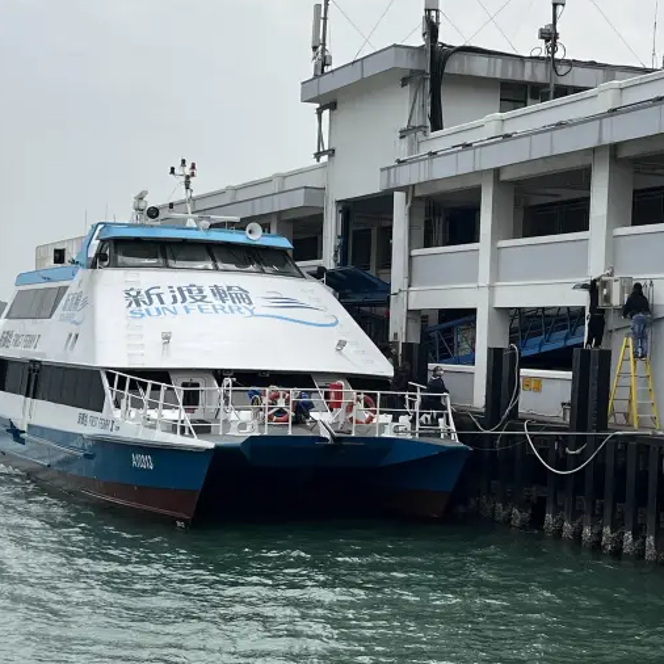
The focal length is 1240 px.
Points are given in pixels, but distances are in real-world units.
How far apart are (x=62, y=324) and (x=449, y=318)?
10.0 meters

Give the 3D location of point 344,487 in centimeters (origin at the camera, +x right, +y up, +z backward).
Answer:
(19, -241, -1914)

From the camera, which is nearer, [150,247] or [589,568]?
[589,568]

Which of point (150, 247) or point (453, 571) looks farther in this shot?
point (150, 247)

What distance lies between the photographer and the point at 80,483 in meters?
20.4

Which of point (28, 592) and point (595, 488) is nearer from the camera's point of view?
point (28, 592)

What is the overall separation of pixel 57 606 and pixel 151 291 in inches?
313

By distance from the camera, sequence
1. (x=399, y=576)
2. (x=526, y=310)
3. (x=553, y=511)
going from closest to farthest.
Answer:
(x=399, y=576), (x=553, y=511), (x=526, y=310)

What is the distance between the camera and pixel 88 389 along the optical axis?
65.6ft

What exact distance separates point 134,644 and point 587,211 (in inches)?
697

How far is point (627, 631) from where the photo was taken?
13009 millimetres

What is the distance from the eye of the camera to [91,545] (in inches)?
663

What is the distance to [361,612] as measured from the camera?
44.3 feet

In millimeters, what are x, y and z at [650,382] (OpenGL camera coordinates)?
(4865, -772, -18773)

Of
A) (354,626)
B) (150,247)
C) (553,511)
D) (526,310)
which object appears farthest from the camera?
(526,310)

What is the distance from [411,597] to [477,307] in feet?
32.2

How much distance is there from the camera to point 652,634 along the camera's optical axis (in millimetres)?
12917

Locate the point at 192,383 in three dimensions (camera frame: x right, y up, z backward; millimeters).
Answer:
(-2154, -800, -19093)

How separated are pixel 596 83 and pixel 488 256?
8.55 m

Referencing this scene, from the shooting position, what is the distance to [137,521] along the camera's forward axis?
1853 centimetres

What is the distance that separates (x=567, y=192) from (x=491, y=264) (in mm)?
4245

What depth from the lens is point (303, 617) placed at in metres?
13.2

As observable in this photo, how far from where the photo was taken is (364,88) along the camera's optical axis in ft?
96.6
